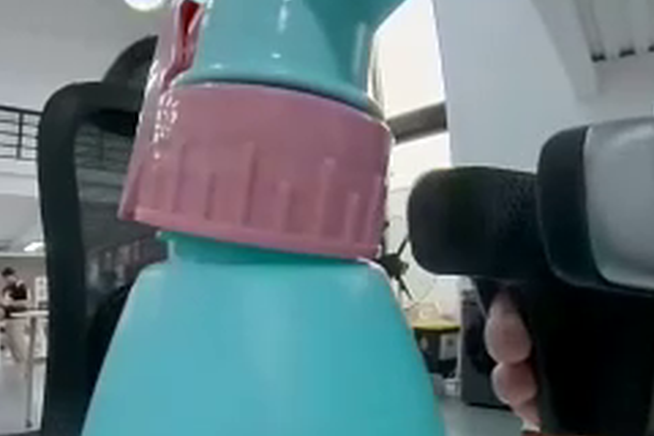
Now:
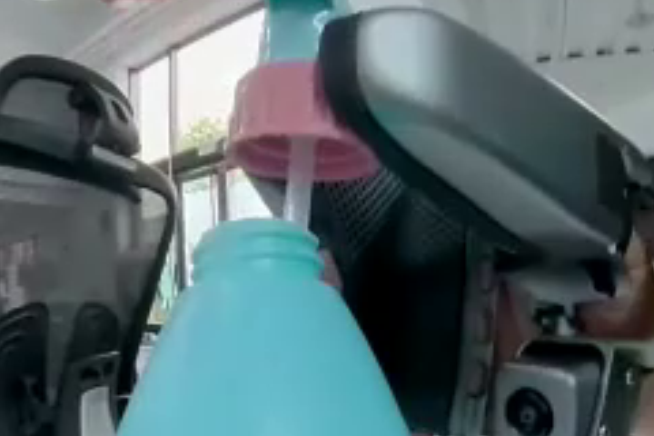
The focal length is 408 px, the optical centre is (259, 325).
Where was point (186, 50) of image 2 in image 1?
hidden
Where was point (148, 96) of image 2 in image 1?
hidden
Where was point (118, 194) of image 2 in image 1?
hidden
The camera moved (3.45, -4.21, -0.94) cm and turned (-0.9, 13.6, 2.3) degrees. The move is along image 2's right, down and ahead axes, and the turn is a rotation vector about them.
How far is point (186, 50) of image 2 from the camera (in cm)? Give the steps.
In image 1: hidden, so can't triangulate
Depth ≈ 504.7 cm
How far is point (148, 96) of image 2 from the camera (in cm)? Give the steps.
In image 1: hidden, so can't triangulate
Depth ≈ 558.6 cm
